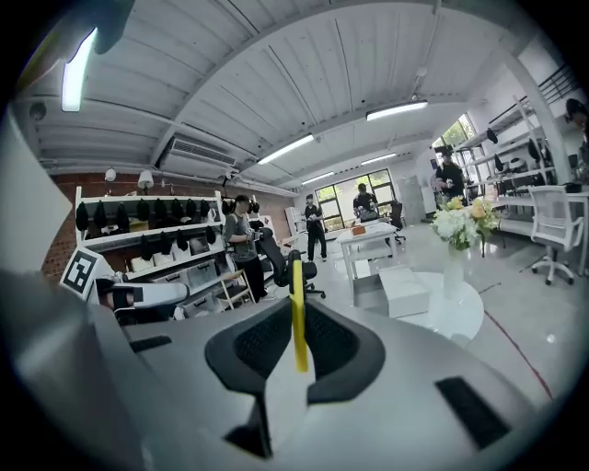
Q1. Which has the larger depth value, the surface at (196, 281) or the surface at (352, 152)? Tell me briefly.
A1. The surface at (352, 152) sits farther back.

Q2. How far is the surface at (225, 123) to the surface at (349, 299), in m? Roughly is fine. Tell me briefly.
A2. My estimate is 3.1 m.

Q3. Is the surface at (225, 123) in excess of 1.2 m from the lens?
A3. Yes.

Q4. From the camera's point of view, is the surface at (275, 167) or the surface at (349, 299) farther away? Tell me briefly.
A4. The surface at (275, 167) is more distant.

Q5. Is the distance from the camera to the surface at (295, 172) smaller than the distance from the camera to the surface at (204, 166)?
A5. No.

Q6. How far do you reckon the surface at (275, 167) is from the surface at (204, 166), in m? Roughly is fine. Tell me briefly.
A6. I get 2.0 m.

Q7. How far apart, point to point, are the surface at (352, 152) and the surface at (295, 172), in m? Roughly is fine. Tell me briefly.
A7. Somewhere around 1.9 m.

